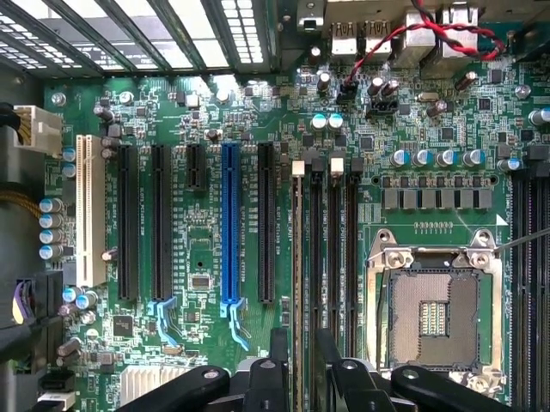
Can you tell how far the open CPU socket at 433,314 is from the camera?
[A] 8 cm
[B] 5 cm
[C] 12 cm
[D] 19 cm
D
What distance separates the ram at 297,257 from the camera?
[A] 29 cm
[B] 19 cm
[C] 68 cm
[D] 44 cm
B
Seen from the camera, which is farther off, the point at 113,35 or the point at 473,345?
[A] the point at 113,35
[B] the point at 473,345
B
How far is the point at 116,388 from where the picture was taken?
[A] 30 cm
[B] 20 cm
B
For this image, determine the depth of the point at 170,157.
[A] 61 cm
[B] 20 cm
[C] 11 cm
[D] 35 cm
B
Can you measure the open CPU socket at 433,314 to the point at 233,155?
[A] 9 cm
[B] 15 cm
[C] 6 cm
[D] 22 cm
B
